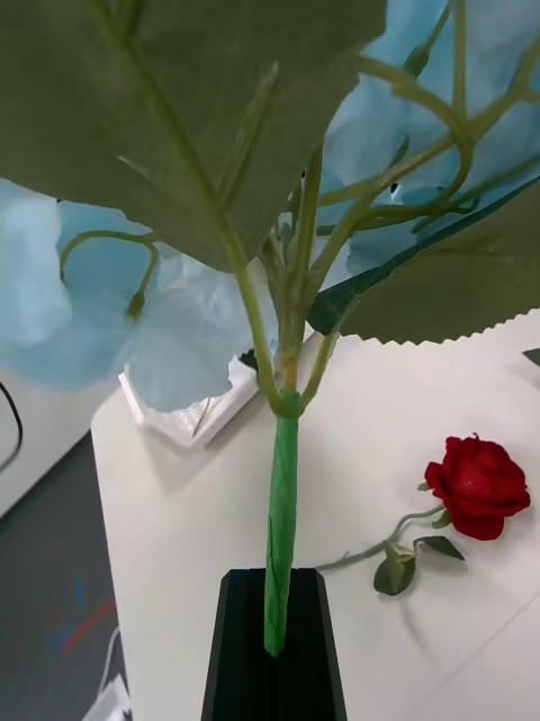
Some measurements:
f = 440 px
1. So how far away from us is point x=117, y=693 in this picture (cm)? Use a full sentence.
By my estimate, point x=117, y=693 is 134 centimeters from the camera.
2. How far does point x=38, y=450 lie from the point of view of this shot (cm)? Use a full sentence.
By my estimate, point x=38, y=450 is 251 centimeters from the camera.
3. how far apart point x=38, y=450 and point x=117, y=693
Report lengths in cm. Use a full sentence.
Measured in 3D, the distance from point x=38, y=450 to point x=117, y=693 is 152 centimeters.
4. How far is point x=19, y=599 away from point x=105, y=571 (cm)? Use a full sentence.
Measured in 3D, the distance from point x=19, y=599 to point x=105, y=571 is 59 centimeters.
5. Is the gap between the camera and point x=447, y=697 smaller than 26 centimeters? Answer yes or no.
No
